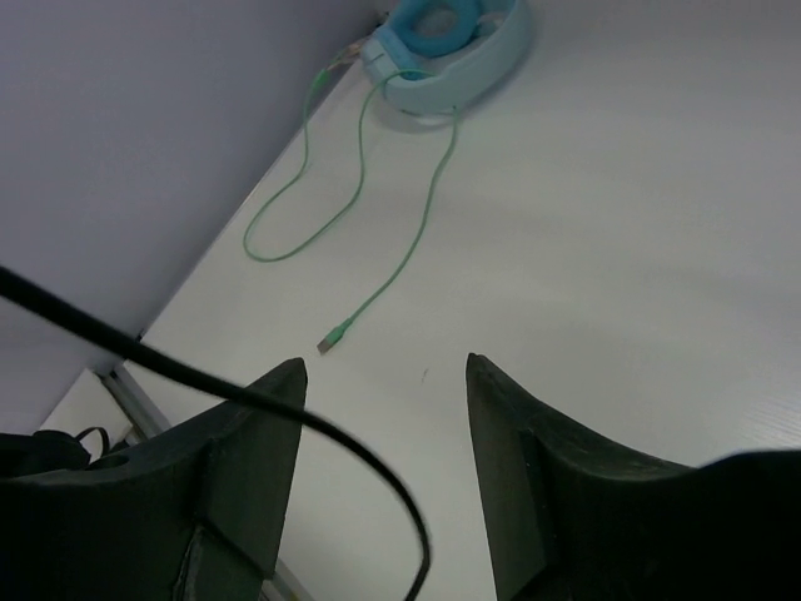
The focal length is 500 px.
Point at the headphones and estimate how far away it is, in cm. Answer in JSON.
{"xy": [423, 30], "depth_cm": 62.4}
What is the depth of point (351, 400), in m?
0.437
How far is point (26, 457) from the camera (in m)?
0.401
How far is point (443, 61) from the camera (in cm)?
62.4
